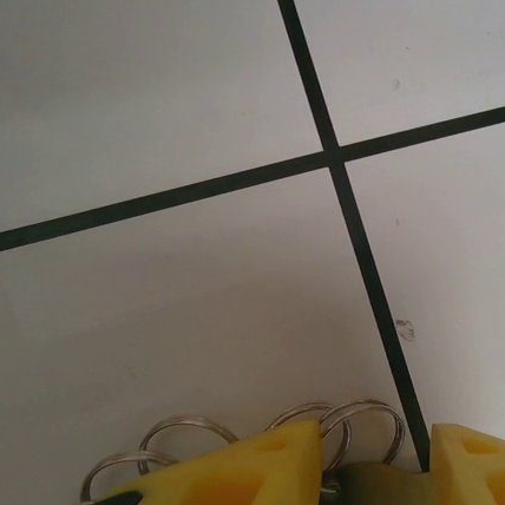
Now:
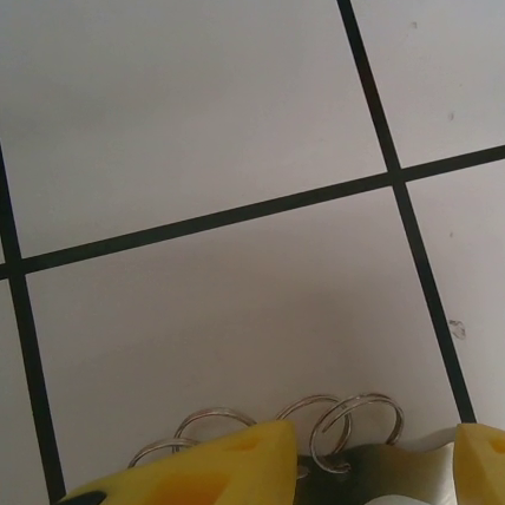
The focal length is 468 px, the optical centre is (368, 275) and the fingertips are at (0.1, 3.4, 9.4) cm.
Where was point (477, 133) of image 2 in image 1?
[425, 105]
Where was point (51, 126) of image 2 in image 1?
out of view
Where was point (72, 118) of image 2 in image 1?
out of view
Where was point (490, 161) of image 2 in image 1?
[439, 137]
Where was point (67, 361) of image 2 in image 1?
out of view
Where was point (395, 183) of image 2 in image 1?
[333, 164]
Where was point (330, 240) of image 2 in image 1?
[261, 230]
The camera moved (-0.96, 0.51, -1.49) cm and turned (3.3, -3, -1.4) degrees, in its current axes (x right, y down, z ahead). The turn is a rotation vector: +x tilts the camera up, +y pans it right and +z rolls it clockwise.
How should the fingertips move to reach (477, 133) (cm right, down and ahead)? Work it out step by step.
Same point in image 1: (425, 105)
Lens distortion: small
Corrected for the turn = (425, 105) rotated by (-3.3, 3, 1.4) degrees = (453, 135)
Shift in x = 453 − 477 = -24 px
Pixels from centre = 453 − 368 = 85 px
Depth = (focal length × move right − pixels from centre × move ahead) / shift = (468 × (-0.96) − 85 × (-1.49)) / (-24) = (-449.28 − (-126.65)) / (-24) = -322.63 / (-24) = 13.4 cm
Right of the camera = (x − centre x) × depth / focal length = (477 − 368) × 13.4 / 468 = 3.1 cm
Down from the camera = (y − centre y) × depth / focal length = (133 − 275) × 13.4 / 468 = -4.1 cm
From the fingertips = (right, down, depth) − fingertips = (3.1, -4.1, 13.4) − (0.1, 3.4, 9.4) = (3.0, -7.5, 4.0) cm
Would the fingertips close on that exact spot? no
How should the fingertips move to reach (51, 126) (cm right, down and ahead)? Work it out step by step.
Same point in image 1: out of view, so can't triangulate
Depth by eye ≈ 12.2 cm
Right of the camera = (x − centre x) × depth / focal length = (51 − 368) × 12.2 / 468 = -8.3 cm
Down from the camera = (y − centre y) × depth / focal length = (126 − 275) × 12.2 / 468 = -3.9 cm
From the fingertips = (right, down, depth) − fingertips = (-8.3, -3.9, 12.2) − (0.1, 3.4, 9.4) = (-8.4, -7.3, 2.8) cm
Would the fingertips close on that exact spot? no
